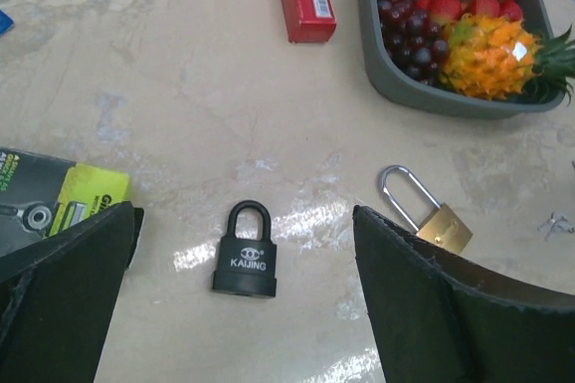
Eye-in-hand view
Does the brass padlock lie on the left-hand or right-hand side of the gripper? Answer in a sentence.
With respect to the fingers, the brass padlock is located on the right.

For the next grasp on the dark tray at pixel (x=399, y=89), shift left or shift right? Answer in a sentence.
With respect to the fingers, the dark tray is located on the right.

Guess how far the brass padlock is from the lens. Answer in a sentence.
From where the picture was taken, the brass padlock is about 41.1 cm away.

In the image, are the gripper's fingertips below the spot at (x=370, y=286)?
No.

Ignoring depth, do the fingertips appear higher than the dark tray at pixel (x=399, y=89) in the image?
No.

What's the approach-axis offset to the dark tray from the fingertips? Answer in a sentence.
The forward offset of the dark tray from the gripper's fingertips along the gripper's pointing direction is 25.9 cm.

